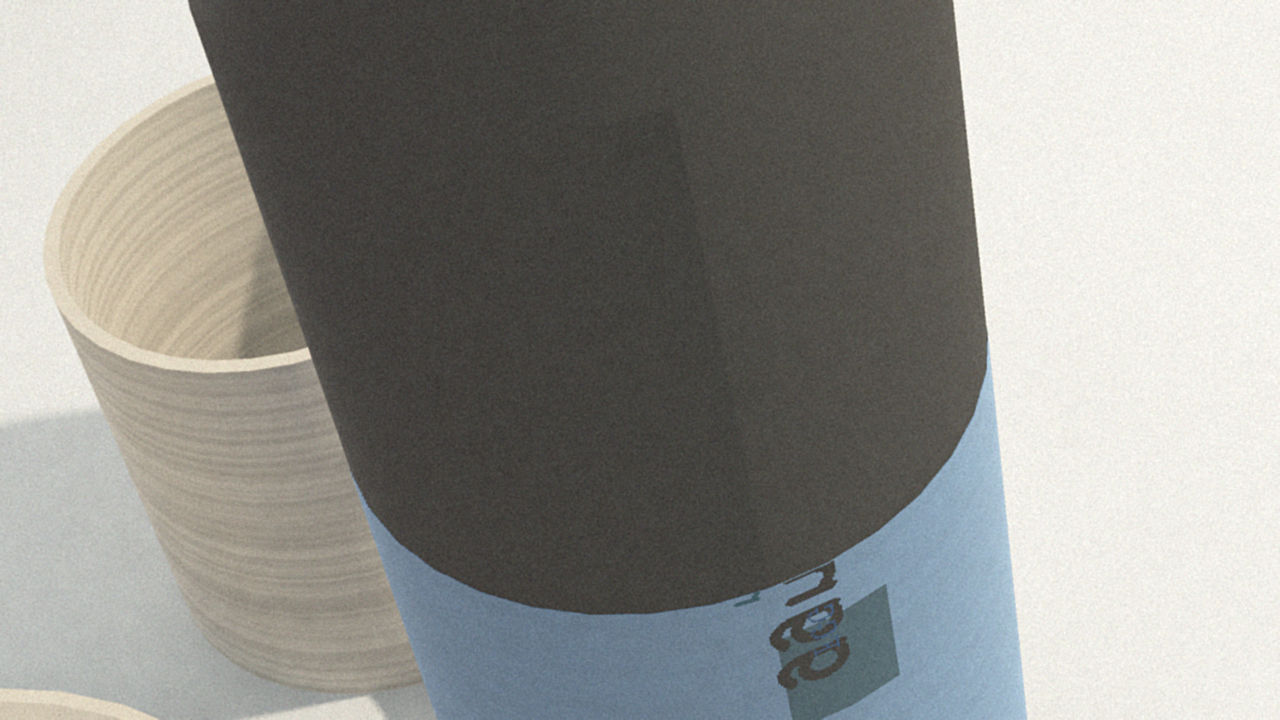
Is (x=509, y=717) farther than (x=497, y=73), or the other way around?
(x=509, y=717)

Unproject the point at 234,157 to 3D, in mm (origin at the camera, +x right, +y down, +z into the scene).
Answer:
(-82, -41, 544)

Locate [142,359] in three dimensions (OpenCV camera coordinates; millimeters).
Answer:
(-88, 0, 476)

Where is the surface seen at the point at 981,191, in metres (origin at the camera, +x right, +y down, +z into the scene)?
(0.078, -0.038, 0.609)

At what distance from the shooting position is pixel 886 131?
29.9cm

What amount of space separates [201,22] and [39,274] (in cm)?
35.6

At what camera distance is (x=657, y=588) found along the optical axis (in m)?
0.327

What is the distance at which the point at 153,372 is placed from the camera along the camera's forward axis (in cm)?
47.6

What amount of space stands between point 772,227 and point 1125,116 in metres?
0.343

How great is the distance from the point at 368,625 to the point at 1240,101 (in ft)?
0.792

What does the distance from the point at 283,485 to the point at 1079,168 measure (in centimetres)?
21.4

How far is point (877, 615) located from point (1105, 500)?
0.203 meters

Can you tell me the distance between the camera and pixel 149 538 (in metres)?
0.573

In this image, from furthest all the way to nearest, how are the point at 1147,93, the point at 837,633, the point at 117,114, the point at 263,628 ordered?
the point at 117,114 → the point at 1147,93 → the point at 263,628 → the point at 837,633

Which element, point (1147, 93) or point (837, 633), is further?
point (1147, 93)

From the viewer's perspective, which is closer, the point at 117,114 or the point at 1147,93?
the point at 1147,93

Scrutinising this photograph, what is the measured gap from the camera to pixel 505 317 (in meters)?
0.297

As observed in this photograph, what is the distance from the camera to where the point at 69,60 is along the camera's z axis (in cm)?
70.3

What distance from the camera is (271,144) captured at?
0.298 meters

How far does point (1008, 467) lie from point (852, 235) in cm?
25.3

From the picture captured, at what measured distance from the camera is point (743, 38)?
0.278 meters

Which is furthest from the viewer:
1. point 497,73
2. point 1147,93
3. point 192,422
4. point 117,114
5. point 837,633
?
point 117,114

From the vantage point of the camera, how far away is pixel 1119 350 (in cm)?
56.6
